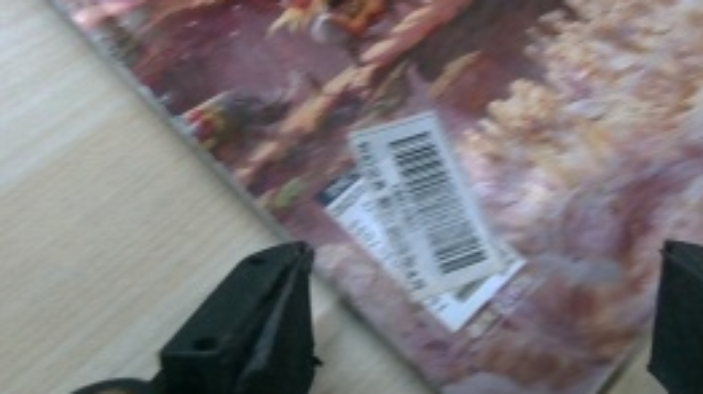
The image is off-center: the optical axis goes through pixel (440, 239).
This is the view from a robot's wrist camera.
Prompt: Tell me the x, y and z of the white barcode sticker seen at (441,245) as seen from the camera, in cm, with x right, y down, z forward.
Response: 0.0, 0.1, 11.3

